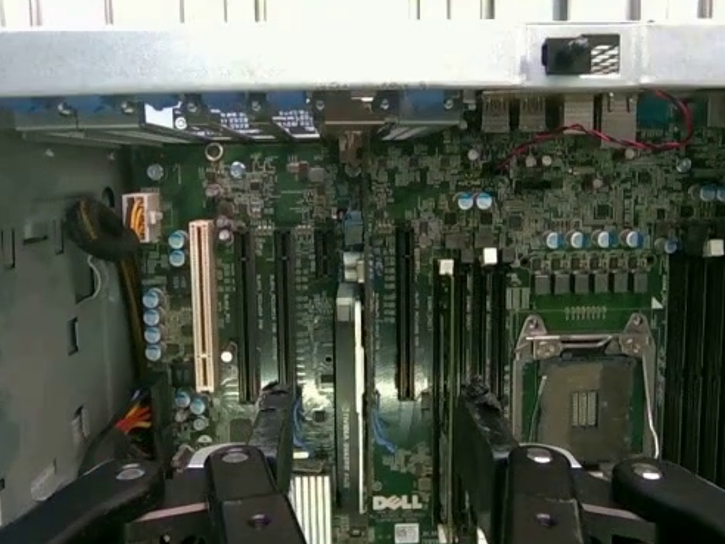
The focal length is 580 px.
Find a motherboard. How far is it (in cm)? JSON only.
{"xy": [400, 292], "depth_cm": 29.8}
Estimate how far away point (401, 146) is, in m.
0.294
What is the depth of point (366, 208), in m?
0.296
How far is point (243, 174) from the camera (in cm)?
29.3
